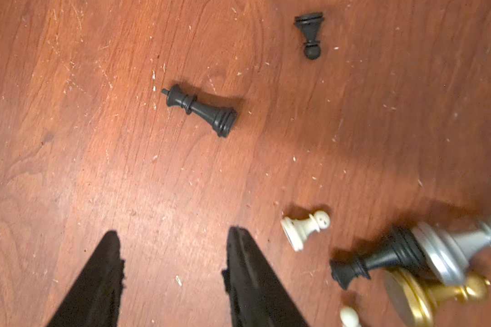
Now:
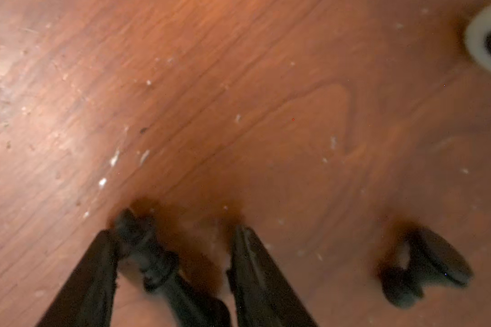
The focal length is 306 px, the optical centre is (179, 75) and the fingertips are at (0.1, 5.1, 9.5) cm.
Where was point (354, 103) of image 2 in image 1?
out of view
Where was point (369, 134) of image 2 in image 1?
out of view
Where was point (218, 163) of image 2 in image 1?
[193, 50]
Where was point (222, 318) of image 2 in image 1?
[228, 110]
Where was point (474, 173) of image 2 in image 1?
out of view
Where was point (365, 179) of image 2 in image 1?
[259, 14]
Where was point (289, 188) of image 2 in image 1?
[229, 41]
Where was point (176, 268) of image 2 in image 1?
[195, 99]
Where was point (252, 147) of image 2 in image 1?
[203, 34]
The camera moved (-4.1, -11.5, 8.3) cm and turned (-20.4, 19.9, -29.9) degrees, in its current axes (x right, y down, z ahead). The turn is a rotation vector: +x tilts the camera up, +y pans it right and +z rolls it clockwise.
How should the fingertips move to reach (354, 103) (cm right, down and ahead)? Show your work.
Match in image 1: out of view, so can't triangulate
Estimated depth ~ 8.8 cm
Right of the camera = (x - centre x) * depth / focal length = (354 - 179) * 8.8 / 306 = 5.0 cm
Down from the camera = (y - centre y) * depth / focal length = (103 - 75) * 8.8 / 306 = 0.8 cm
Offset = (right, down, depth) - fingertips = (5.0, 0.8, 8.8) - (0.1, 5.1, 9.5) = (4.9, -4.3, -0.7) cm
Between the fingers? no
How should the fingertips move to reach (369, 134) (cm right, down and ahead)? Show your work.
Match in image 1: out of view, so can't triangulate
Estimated depth ~ 9.1 cm
Right of the camera ~ 5.7 cm
Down from the camera ~ 1.6 cm
Offset = (right, down, depth) - fingertips = (5.7, 1.6, 9.1) - (0.1, 5.1, 9.5) = (5.6, -3.5, -0.4) cm
Between the fingers? no
